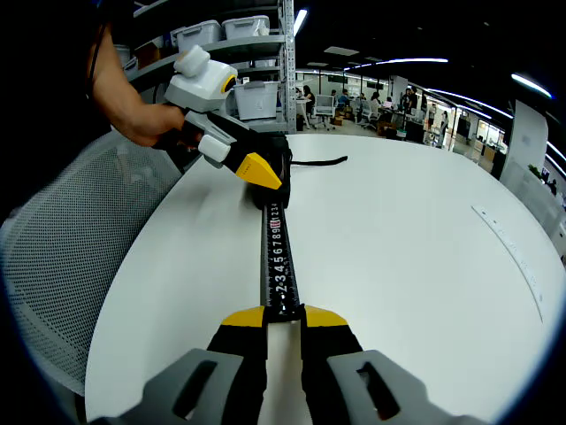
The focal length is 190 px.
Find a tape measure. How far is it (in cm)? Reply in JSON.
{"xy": [279, 297], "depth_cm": 12.3}
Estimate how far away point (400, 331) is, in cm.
10.4
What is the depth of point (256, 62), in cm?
156.2
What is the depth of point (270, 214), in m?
0.206
